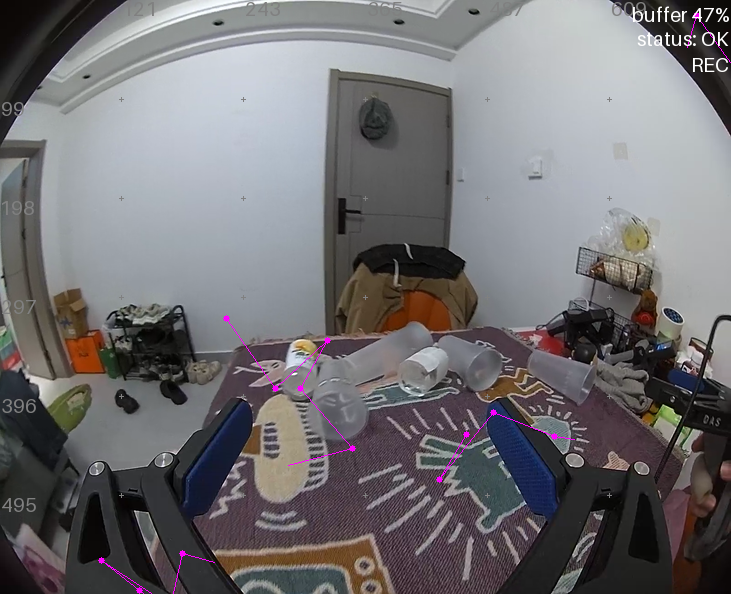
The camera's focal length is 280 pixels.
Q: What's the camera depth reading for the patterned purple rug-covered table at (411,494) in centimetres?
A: 29.8
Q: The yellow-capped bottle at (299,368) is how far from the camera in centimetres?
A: 46.7
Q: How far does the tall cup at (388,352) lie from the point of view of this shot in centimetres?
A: 54.5
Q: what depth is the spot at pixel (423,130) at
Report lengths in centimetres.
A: 160.7
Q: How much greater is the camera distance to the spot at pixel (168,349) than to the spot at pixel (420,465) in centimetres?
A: 117.6
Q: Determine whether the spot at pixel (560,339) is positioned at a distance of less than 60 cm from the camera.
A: Nope.
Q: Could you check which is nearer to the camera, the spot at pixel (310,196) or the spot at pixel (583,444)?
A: spot at pixel (583,444)
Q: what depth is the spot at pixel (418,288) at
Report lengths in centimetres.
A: 125.4
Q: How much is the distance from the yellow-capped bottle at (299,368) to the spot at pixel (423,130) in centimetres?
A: 185.7
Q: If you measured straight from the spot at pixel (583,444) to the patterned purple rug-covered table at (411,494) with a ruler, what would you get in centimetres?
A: 30.4
